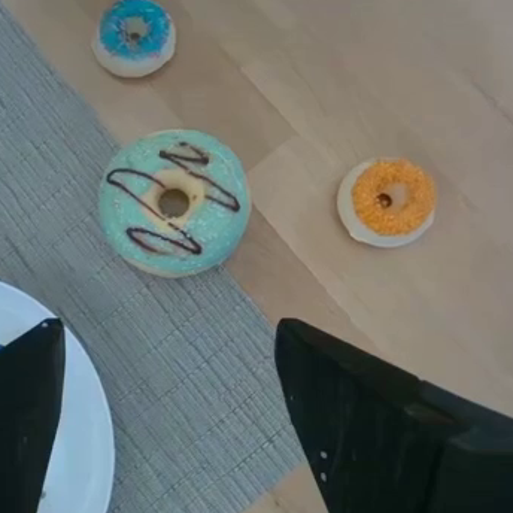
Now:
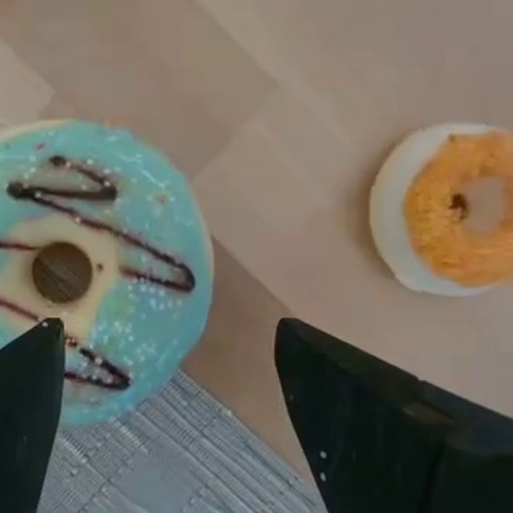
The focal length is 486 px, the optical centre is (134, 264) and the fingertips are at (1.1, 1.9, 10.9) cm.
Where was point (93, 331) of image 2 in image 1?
[187, 223]
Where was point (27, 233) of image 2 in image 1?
[163, 175]
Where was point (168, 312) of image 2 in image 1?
[224, 218]
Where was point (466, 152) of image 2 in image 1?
[384, 167]
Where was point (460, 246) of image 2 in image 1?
[378, 212]
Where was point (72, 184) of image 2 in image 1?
[188, 154]
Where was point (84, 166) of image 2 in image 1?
[195, 147]
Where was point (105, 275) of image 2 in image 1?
[197, 198]
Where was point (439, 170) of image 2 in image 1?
[369, 174]
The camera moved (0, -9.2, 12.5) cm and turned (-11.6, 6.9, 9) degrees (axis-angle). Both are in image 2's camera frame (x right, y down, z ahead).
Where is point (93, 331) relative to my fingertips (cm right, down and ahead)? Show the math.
Same point in image 1: (187, 223)
Lens distortion: small
With the camera's turn undone = (187, 223) rotated by (11.6, -6.9, -9) degrees = (114, 118)
Disparity in y = 118 - 331 = -213 px
Pixels from centre = 118 - 264 = -146 px
Depth = (focal length * move down - pixels from centre * move ahead) / disparity = (486 * (-9.2) - (-146) * 12.5) / (-213) = (-4471.2 - (-1825)) / (-213) = -2646.2 / (-213) = 12.4 cm
Right of the camera = (x - centre x) * depth / focal length = (93 - 134) * 12.4 / 486 = -1.0 cm
Down from the camera = (y - centre y) * depth / focal length = (331 - 264) * 12.4 / 486 = 1.7 cm
Offset = (right, down, depth) - fingertips = (-1.0, 1.7, 12.4) - (1.1, 1.9, 10.9) = (-2.1, -0.2, 1.5) cm
Is that point where the fingertips would close? maybe
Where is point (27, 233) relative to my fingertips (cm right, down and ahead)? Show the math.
Same point in image 1: (163, 175)
Lens distortion: small
With the camera's turn undone = (163, 175) rotated by (11.6, -6.9, -9) degrees = (81, 69)
Disparity in y = 69 - 233 = -164 px
Pixels from centre = 69 - 264 = -195 px
Depth = (focal length * move down - pixels from centre * move ahead) / disparity = (486 * (-9.2) - (-195) * 12.5) / (-164) = (-4471.2 - (-2437.5)) / (-164) = -2033.7 / (-164) = 12.4 cm
Right of the camera = (x - centre x) * depth / focal length = (27 - 134) * 12.4 / 486 = -2.7 cm
Down from the camera = (y - centre y) * depth / focal length = (233 - 264) * 12.4 / 486 = -0.8 cm
Offset = (right, down, depth) - fingertips = (-2.7, -0.8, 12.4) - (1.1, 1.9, 10.9) = (-3.8, -2.7, 1.5) cm
Is that point where the fingertips would close? no
